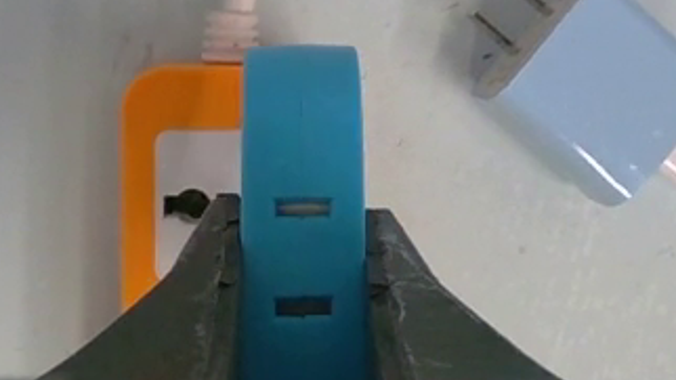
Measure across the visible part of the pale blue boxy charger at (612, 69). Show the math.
True size ~ 4.0 cm
Endpoints: (542, 148), (657, 21)
Size in the image = sqrt((657 - 542)**2 + (148 - 21)**2) = 171 px
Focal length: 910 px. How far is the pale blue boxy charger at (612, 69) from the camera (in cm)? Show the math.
Depth = focal length * true size / size in the image = 910 * 4.0 / 171 = 21.3 cm
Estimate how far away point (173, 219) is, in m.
0.198
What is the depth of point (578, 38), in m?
0.211
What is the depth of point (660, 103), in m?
0.214
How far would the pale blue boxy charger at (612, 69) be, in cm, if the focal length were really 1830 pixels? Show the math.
Depth = focal length * true size / size in the image = 1830 * 4.0 / 171 = 42.8 cm
